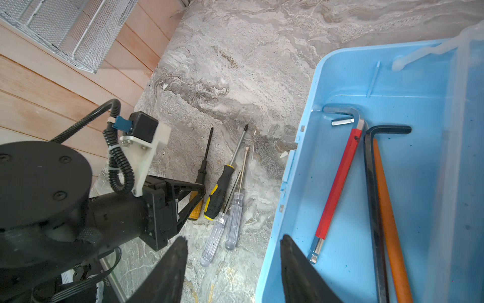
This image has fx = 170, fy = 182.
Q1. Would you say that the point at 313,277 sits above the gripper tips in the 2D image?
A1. No.

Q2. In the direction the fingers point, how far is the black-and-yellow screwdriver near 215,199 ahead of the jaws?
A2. Around 0.138m to go.

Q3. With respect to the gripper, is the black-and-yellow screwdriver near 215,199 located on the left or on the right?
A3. For the black-and-yellow screwdriver near 215,199, it's left.

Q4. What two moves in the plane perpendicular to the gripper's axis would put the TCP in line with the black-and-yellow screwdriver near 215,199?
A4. It's 0.020m left and 0.094m down in the gripper's frame.

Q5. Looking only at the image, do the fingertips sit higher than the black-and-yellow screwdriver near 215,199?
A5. No.

